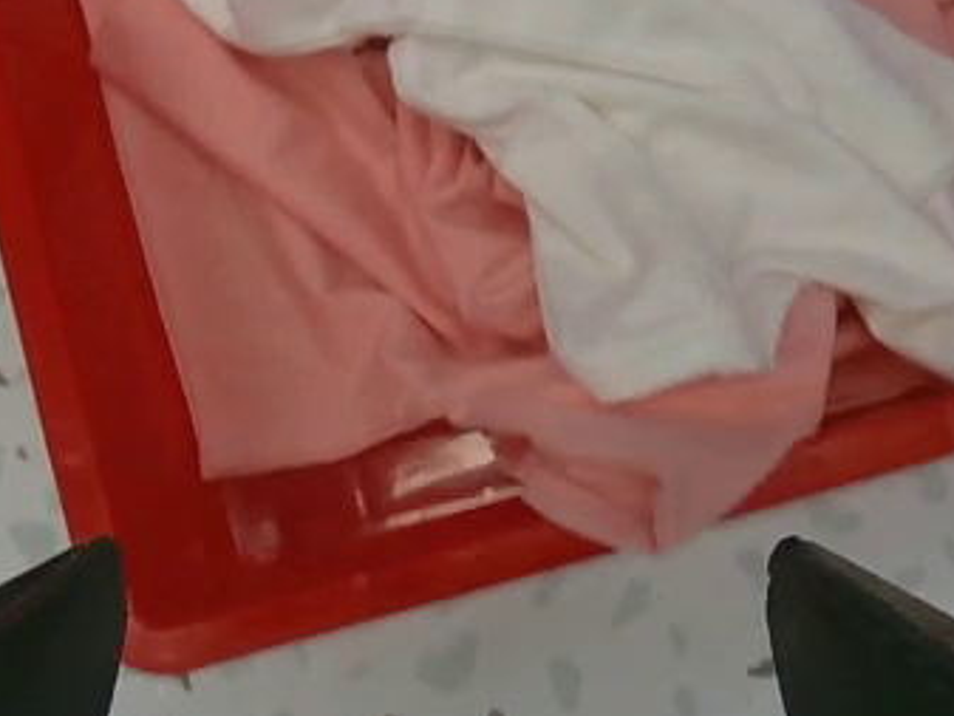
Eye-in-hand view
> From the camera's view, which side of the gripper, right or left, is the same side the white tee at pixel (658, 137) is on?
right
> If the image were rotated a full 360 degrees, which side would the tray at pixel (9, 80) be on, left or right?
left
